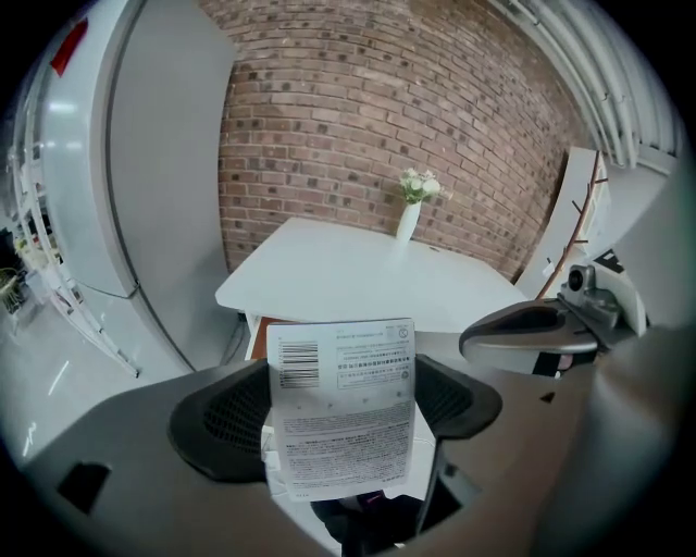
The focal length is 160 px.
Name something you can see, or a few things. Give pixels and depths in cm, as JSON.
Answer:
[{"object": "packet", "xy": [339, 408], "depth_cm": 8.5}]

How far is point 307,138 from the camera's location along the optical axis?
562 millimetres

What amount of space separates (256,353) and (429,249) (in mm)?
858

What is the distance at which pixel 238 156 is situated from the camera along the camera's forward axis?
56.1 cm

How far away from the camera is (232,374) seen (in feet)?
0.211

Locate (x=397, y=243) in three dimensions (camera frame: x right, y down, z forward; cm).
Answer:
(24.3, -16.7, 74.7)

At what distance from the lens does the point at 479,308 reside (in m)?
0.427

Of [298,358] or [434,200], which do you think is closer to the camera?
[298,358]

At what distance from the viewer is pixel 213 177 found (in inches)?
20.53

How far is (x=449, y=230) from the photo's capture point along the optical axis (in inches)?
32.92

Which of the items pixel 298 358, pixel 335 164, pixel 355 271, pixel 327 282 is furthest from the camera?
pixel 335 164

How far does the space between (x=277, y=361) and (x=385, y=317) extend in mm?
260

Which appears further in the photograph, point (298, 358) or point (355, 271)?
point (355, 271)

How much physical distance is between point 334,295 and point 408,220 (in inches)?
22.51

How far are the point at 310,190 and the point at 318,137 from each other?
0.238 meters

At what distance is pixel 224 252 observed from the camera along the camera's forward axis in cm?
82.1

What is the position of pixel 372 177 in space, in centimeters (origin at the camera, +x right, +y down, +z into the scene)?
(12.0, -46.0, 67.6)

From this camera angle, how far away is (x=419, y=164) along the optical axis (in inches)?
25.34
